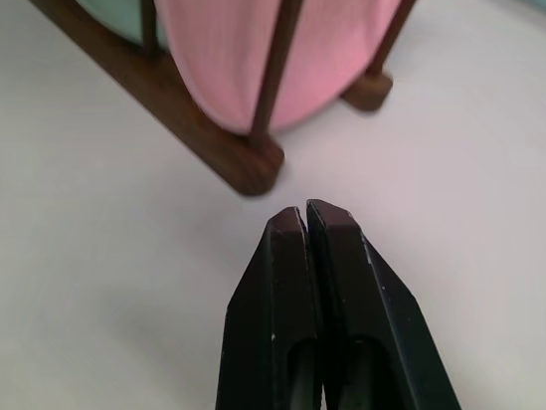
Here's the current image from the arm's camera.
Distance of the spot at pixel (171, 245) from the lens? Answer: about 0.161 meters
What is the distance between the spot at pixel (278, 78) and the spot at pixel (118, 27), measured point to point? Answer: about 0.095 meters
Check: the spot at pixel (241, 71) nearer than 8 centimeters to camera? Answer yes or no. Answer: no
